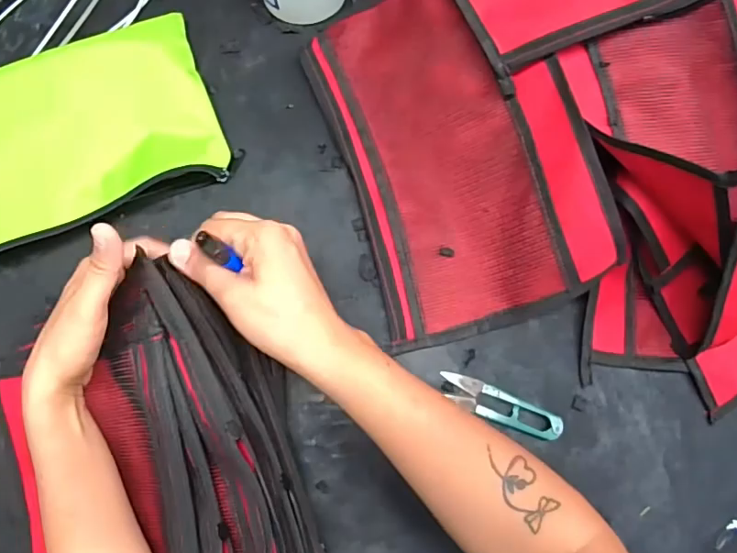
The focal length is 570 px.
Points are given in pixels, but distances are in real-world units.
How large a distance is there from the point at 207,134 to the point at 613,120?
1.067ft

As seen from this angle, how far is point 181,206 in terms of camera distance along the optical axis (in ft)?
1.50

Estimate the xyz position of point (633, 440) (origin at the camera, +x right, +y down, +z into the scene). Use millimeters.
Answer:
(226, 120, 414)

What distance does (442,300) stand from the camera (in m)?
0.44

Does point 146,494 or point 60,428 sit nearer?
point 60,428

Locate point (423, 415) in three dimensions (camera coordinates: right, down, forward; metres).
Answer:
(0.033, 0.076, 0.312)

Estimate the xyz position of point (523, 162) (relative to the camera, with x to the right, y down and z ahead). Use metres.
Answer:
(0.118, -0.083, 0.402)

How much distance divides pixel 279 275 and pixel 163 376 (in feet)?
0.32

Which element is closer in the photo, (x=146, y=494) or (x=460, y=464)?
(x=460, y=464)

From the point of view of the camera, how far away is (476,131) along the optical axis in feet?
1.37

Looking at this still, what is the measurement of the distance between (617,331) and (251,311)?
0.985 feet

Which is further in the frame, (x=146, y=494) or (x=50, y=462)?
(x=146, y=494)

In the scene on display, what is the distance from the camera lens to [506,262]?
1.382 feet

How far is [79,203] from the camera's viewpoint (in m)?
0.41

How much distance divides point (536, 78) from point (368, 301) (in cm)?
21.3

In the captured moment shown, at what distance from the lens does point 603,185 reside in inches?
14.40

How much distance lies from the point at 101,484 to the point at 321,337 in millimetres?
169

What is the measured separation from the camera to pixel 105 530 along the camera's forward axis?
0.30 metres

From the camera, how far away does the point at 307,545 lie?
353 millimetres

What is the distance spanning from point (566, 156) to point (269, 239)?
0.22 m

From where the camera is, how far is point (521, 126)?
1.301 feet
